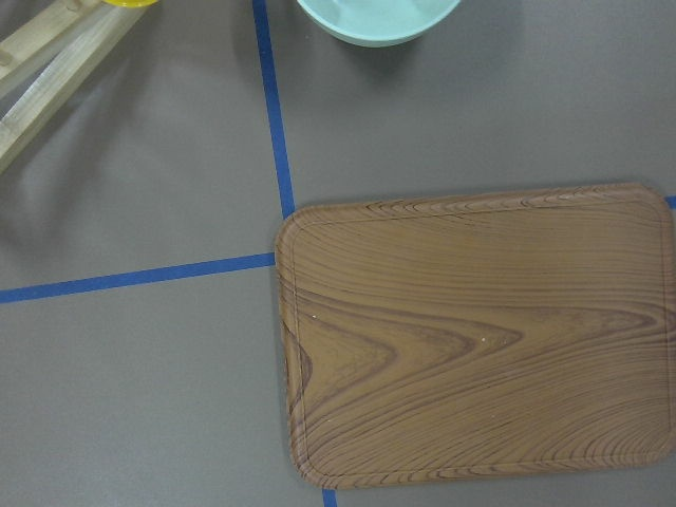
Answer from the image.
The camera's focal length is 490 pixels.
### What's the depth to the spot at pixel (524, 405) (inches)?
14.7 inches

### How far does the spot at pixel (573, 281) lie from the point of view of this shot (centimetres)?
37.1 centimetres

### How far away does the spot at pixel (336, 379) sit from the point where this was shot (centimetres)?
37.4 centimetres

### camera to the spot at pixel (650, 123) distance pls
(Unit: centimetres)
37.7 centimetres

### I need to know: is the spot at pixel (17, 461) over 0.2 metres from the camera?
yes

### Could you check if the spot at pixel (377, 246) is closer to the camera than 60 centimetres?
yes

